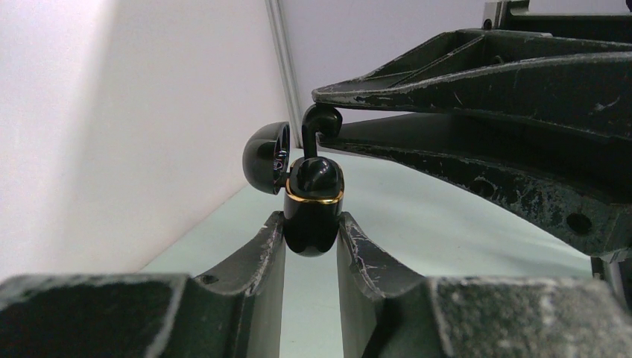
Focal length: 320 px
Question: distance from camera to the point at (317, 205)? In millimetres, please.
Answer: around 117 mm

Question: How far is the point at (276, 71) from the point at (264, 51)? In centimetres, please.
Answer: around 6.7 cm

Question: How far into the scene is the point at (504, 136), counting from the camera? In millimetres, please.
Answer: around 131 mm

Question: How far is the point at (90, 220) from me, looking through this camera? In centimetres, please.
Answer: around 54.3 cm

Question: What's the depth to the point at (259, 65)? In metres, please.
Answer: around 0.830 m

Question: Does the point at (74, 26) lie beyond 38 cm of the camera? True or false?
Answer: true

